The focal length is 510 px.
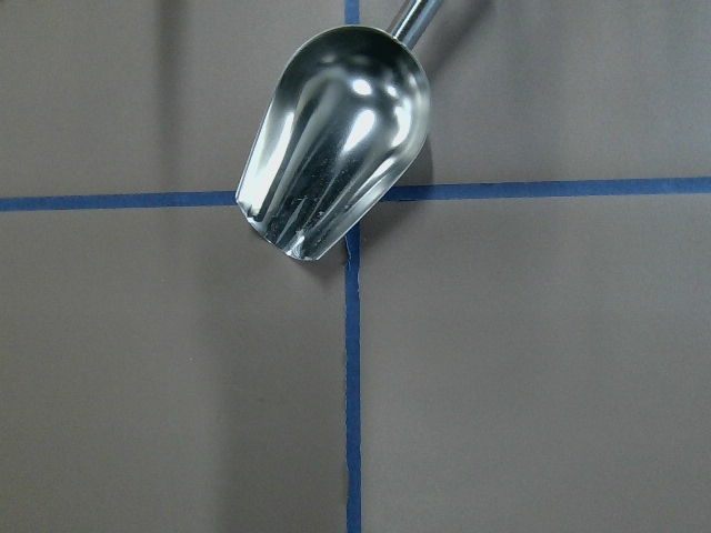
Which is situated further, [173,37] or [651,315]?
[173,37]

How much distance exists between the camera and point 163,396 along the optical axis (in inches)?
14.02

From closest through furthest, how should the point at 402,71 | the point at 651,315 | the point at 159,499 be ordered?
the point at 402,71
the point at 651,315
the point at 159,499

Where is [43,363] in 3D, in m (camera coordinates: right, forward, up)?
(-0.224, 0.366, -0.071)

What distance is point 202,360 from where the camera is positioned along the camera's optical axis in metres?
0.354

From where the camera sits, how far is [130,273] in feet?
1.185

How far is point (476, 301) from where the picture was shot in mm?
335

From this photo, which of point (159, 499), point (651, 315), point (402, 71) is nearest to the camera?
point (402, 71)

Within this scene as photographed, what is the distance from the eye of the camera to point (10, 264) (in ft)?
1.218

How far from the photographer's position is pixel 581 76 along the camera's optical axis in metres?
0.331

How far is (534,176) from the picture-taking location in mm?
333

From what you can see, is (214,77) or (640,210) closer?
(640,210)

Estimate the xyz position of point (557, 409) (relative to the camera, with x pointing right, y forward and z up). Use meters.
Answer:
(0.128, 0.328, -0.092)

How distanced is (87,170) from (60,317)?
10.6cm

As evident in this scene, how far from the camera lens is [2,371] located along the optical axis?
0.369m

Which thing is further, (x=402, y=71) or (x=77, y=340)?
(x=77, y=340)

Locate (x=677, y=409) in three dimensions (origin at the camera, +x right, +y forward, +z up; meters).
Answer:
(0.200, 0.320, -0.090)

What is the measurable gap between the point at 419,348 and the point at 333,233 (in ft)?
0.308

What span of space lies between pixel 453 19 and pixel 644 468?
314 mm

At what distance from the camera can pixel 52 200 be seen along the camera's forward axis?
36.9 cm

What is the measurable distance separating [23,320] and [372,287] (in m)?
0.253

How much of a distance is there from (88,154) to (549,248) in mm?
325

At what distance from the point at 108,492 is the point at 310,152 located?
27.4 cm
